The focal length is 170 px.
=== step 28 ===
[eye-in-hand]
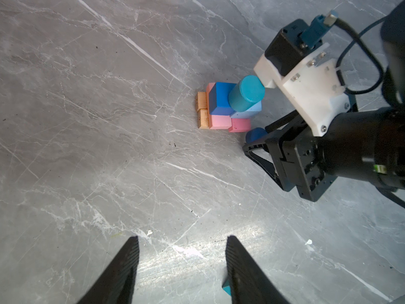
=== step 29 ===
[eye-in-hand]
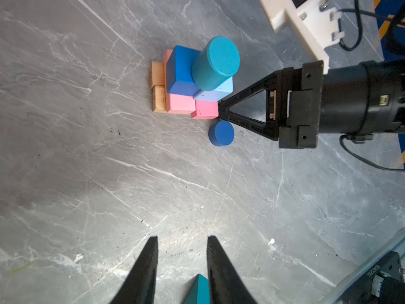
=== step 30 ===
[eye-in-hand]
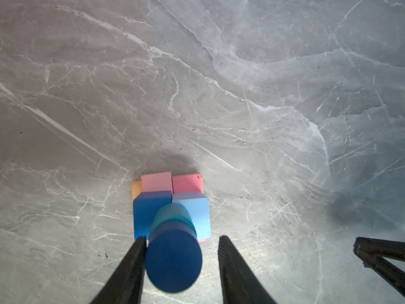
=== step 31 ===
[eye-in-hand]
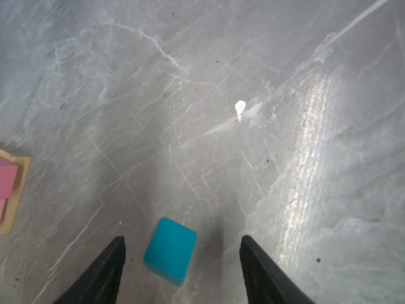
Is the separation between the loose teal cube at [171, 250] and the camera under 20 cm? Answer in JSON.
{"result": true}
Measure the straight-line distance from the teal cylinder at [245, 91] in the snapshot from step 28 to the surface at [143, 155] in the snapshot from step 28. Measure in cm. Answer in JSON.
{"result_cm": 15.2}
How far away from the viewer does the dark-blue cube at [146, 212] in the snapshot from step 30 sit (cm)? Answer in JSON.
{"result_cm": 12.8}
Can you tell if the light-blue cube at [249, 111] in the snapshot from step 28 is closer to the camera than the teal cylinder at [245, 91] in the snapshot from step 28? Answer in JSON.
{"result": false}
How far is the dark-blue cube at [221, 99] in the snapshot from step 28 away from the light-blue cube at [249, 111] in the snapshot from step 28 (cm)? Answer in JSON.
{"result_cm": 3.9}
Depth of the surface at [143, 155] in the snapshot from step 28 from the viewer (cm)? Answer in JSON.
{"result_cm": 23.5}
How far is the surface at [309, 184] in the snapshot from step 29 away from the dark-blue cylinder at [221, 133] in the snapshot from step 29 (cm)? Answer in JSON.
{"result_cm": 19.7}
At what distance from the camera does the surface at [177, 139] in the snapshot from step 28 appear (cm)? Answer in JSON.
{"result_cm": 25.1}
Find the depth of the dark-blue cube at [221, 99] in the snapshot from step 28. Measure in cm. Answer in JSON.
{"result_cm": 21.1}
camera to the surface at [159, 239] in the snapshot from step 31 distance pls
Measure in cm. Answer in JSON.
{"result_cm": 12.0}
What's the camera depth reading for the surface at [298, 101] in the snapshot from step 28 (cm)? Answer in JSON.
{"result_cm": 16.8}
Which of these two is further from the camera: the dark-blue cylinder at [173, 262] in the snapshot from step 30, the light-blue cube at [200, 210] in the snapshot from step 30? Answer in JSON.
{"result": "light-blue cube"}
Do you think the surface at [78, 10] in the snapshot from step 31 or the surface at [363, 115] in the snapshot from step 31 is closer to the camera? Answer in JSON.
{"result": "surface at [363, 115] in the snapshot from step 31"}
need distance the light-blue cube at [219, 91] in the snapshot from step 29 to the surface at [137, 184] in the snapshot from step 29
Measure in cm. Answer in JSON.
{"result_cm": 12.5}
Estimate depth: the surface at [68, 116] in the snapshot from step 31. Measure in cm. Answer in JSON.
{"result_cm": 14.2}
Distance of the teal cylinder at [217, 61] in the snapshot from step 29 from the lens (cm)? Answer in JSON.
{"result_cm": 12.9}
